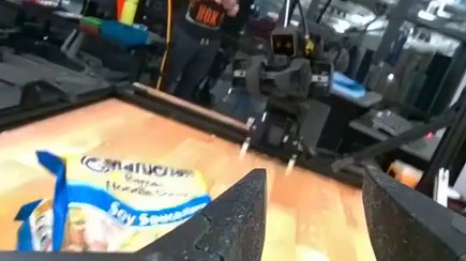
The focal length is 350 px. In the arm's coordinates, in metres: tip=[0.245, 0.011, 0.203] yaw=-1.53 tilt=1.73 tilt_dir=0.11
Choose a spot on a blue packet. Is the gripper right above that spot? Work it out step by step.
Blue packet: at (119, 205)
Where the gripper would land: below the picture
Error right in the picture: about -0.094 m
Error up in the picture: about 0.129 m
Picture right, in the arm's axes = (cos(yaw), sin(yaw)) = (cos(-1.53), sin(-1.53)) = (0.041, -0.999)
Picture up, in the arm's axes = (-sin(yaw), cos(yaw)) = (0.999, 0.041)
Move = error right * picture right + error up * picture up = -0.094 * (0.041, -0.999) + 0.129 * (0.999, 0.041) = (0.125, 0.099) m
New position = tip + move = (0.245, 0.011) + (0.125, 0.099) = (0.370, 0.110) m
Distance to move = sqrt(0.125^2 + 0.099^2) = 0.159 m
Lined up (within 0.02 m)? 0.159 >= 0.02, so no
